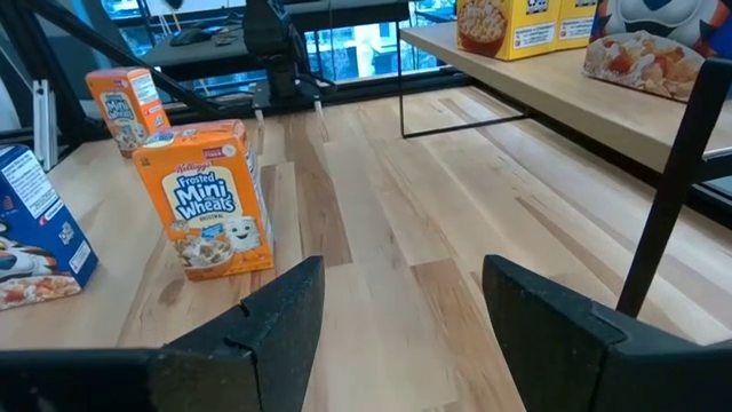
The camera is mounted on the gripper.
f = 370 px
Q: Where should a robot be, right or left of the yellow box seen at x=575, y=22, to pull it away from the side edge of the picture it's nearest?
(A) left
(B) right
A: A
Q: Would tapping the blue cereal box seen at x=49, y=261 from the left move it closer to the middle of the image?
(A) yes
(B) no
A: A
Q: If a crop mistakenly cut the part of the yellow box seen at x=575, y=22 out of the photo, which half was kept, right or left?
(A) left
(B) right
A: A
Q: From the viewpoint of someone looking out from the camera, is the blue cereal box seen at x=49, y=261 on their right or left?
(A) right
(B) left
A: B
